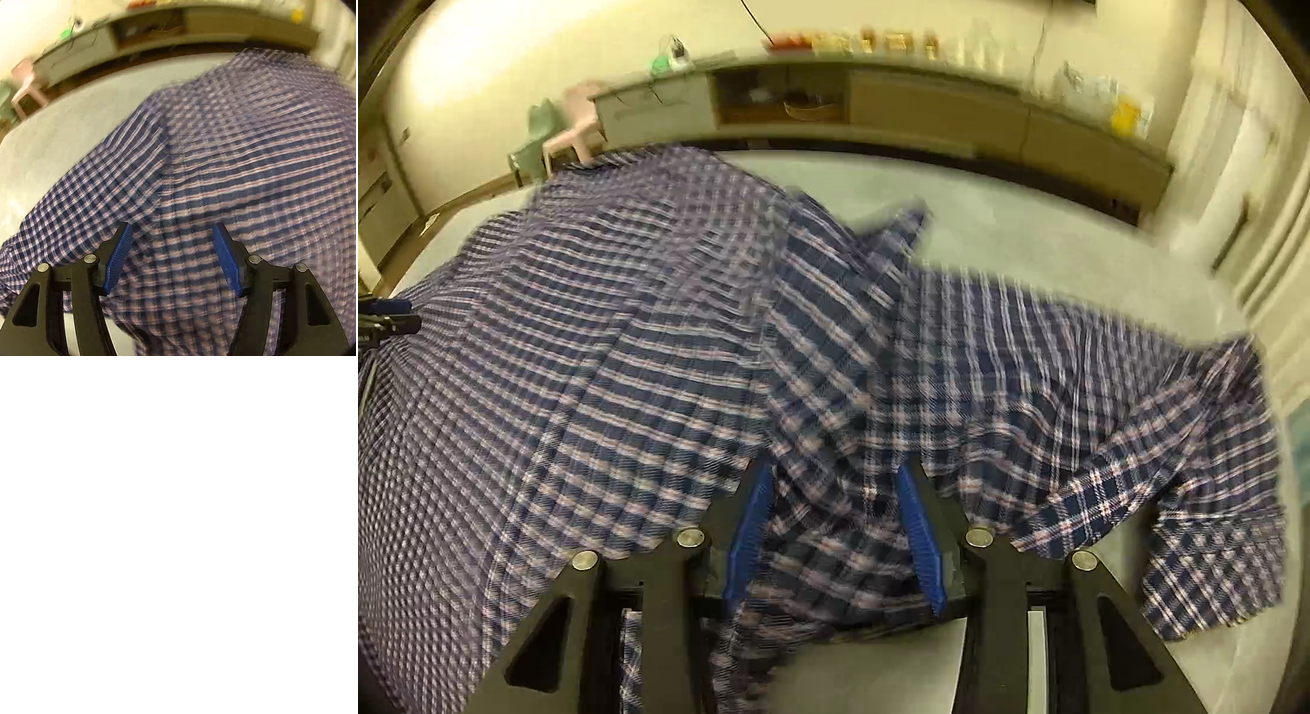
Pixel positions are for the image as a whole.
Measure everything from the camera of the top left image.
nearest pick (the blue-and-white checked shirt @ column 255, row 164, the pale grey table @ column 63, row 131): the blue-and-white checked shirt
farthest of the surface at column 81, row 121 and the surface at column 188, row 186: the surface at column 81, row 121
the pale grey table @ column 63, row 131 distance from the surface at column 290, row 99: 316mm
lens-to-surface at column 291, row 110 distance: 161mm
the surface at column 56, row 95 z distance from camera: 1060mm
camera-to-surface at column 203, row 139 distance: 166mm
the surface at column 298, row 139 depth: 139mm
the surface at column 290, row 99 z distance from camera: 167mm
